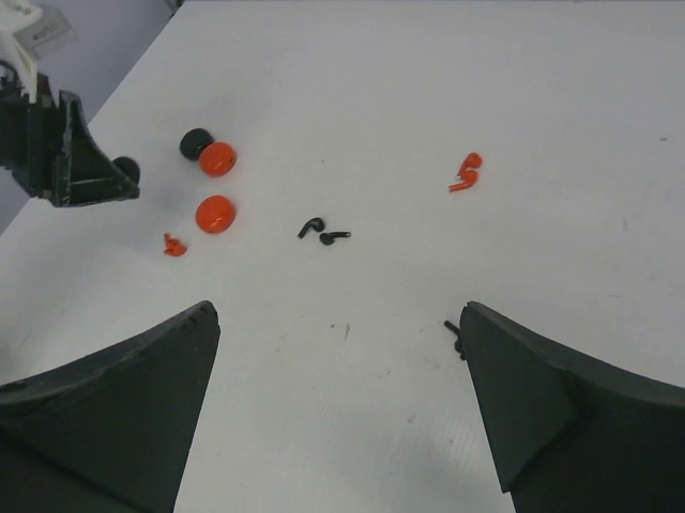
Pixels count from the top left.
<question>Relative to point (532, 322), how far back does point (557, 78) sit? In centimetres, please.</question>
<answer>9.8</answer>
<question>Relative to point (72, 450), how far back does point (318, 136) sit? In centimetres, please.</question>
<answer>45.5</answer>
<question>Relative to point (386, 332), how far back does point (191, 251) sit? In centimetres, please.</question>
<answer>12.2</answer>
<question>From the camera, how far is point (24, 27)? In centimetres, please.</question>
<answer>31.6</answer>
